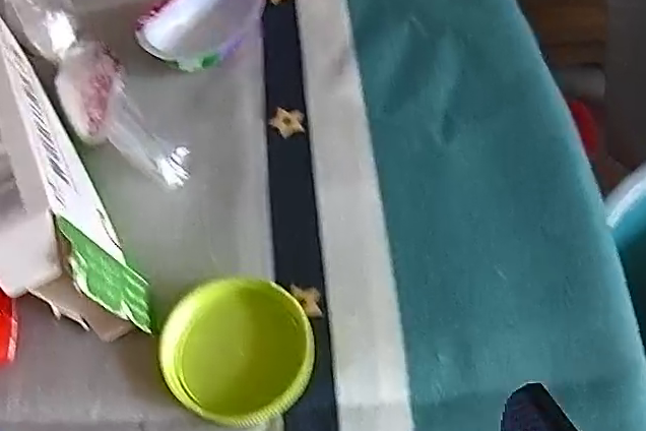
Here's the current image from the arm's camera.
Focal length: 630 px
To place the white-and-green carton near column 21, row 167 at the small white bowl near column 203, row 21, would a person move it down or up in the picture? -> up
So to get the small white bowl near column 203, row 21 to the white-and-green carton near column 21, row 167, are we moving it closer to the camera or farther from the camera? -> closer
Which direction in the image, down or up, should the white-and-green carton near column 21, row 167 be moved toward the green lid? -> down
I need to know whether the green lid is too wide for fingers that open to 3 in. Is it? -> no
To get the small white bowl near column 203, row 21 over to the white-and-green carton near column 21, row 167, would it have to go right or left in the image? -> left
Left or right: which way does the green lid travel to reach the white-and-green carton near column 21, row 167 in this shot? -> left
